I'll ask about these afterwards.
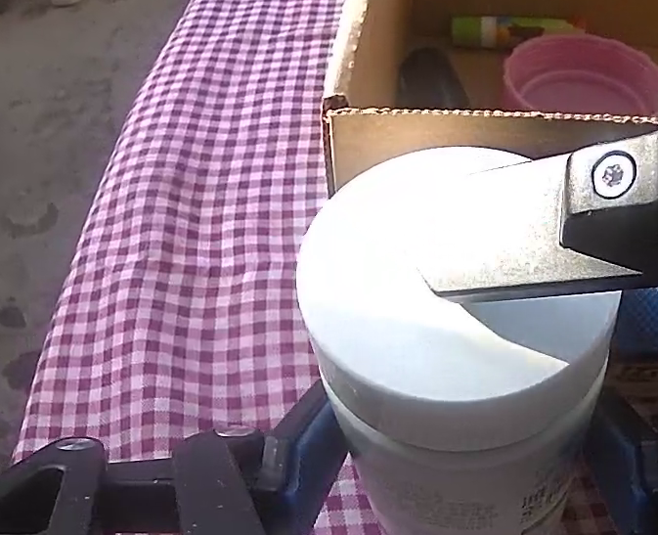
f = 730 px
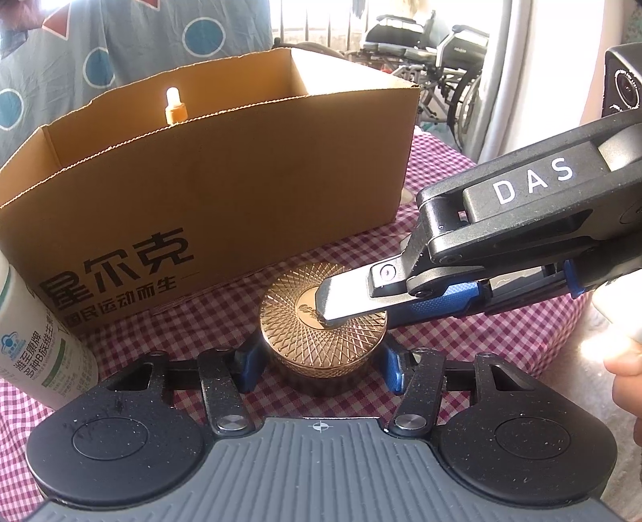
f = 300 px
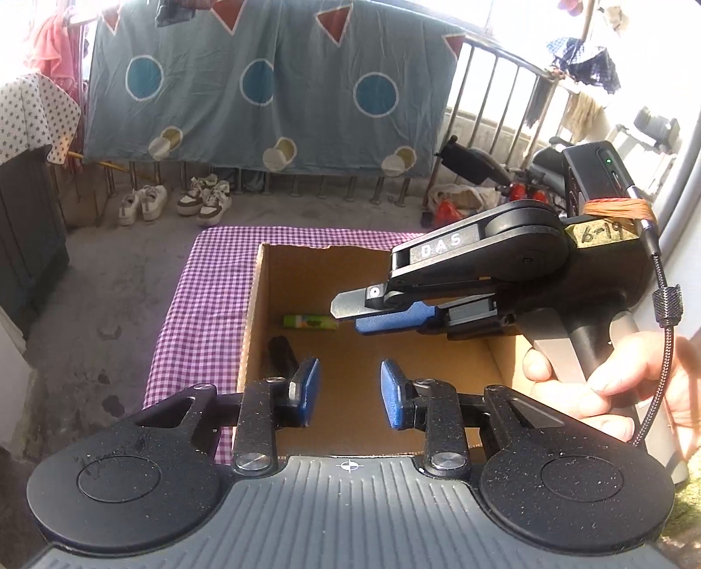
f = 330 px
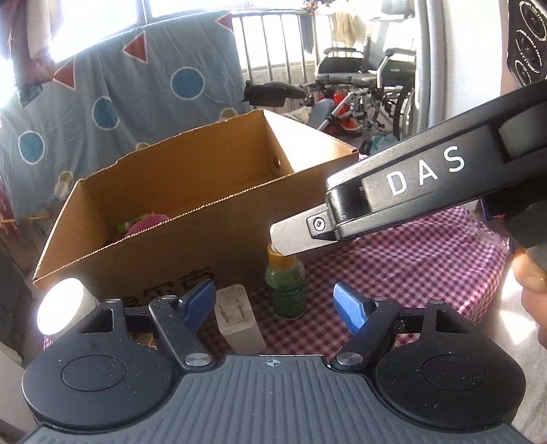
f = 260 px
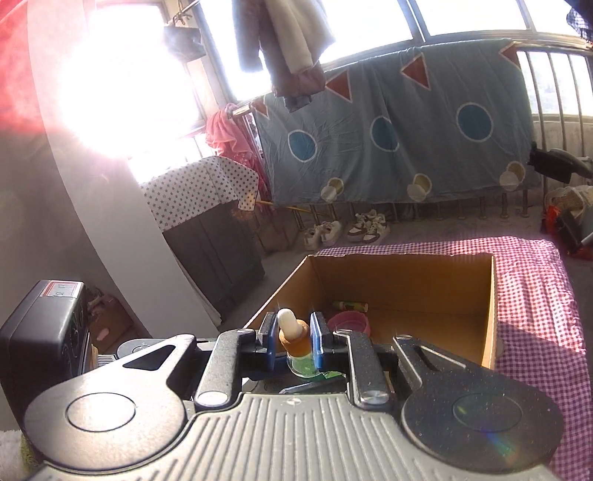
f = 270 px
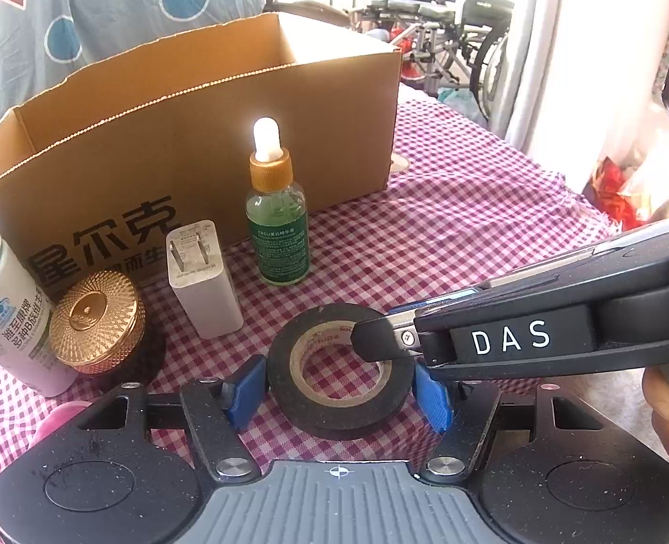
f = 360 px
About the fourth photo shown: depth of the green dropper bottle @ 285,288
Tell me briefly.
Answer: Maybe 17.7 cm.
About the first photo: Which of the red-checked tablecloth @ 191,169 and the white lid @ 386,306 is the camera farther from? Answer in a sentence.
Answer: The red-checked tablecloth is deeper.
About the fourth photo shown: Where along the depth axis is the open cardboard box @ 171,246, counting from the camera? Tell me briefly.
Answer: About 16.9 cm.
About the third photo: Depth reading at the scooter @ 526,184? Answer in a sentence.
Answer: It's roughly 127.7 cm from the lens.
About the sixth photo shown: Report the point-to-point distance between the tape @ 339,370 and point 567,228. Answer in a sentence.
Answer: I'd say 20.9 cm.
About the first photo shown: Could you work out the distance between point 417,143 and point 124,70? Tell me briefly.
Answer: 110.6 cm
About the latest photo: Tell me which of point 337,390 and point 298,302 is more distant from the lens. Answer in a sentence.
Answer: Point 298,302 is the more distant one.
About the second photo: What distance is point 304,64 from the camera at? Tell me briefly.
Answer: Somewhere near 24.8 cm.
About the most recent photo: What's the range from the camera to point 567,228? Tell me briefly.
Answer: 23.6 cm, roughly.
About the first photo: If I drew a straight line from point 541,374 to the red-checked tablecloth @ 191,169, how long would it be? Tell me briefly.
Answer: 21.5 cm
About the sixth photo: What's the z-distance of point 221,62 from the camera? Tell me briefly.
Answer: 29.8 cm from the camera.
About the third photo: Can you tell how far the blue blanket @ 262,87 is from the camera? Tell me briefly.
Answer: About 114.6 cm from the camera.
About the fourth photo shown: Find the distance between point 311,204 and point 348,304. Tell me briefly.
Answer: 11.1 cm
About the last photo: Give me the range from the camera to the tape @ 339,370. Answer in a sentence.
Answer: Its depth is about 16.7 cm.
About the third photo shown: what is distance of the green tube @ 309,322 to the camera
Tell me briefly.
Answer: 36.4 cm, roughly.
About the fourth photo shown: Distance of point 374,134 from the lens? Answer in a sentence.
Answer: I'd say 117.4 cm.
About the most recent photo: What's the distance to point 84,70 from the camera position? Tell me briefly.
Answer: Around 23.2 cm.
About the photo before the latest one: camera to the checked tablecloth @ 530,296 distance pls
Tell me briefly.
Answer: Maybe 30.4 cm.
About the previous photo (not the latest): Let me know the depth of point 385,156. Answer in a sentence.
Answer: The camera is 138.1 cm from point 385,156.
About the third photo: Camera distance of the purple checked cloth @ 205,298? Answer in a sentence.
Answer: I'd say 37.7 cm.
